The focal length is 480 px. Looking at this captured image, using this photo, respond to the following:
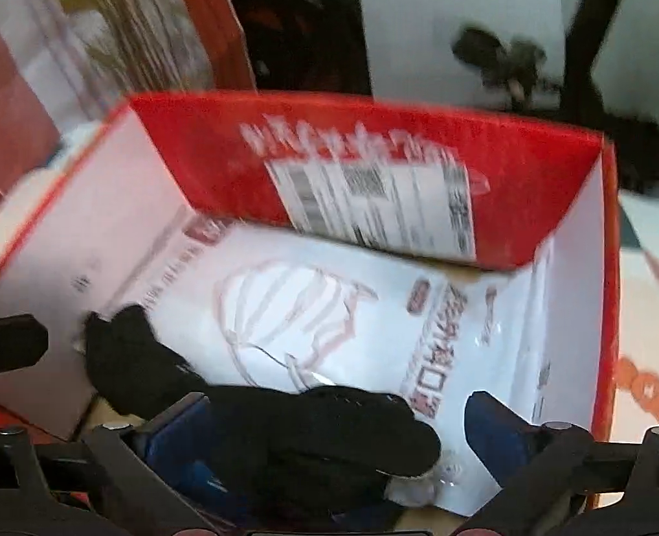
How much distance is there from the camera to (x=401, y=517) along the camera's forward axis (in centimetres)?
20.6

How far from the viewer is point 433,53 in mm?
718

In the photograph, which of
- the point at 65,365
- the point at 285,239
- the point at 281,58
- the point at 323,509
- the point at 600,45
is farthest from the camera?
the point at 281,58

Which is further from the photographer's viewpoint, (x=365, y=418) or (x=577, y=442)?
(x=365, y=418)

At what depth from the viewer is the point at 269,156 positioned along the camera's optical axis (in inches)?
12.08

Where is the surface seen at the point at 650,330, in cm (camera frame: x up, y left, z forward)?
(-4.1, -22.0, 27.8)

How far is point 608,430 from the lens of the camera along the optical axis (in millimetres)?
135

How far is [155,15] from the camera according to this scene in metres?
0.628

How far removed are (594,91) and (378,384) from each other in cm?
77.8

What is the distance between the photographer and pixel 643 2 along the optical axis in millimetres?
750

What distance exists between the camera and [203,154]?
32.9 cm

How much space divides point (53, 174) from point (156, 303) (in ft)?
1.158

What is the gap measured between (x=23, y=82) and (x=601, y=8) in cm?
83.1

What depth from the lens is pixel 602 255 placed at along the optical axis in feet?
0.596

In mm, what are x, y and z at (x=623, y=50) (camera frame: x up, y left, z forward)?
(498, -656, 862)

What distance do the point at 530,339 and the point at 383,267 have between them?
11.5 cm

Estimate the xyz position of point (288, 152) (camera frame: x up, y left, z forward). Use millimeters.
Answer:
(72, 26, 298)

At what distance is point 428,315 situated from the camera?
0.286 m

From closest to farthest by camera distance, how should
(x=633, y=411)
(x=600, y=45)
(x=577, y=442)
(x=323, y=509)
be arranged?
(x=577, y=442), (x=323, y=509), (x=633, y=411), (x=600, y=45)

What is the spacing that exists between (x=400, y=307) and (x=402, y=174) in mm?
80

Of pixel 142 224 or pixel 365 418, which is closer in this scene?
pixel 365 418

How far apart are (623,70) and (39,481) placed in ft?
3.982

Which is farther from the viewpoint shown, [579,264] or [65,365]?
[65,365]
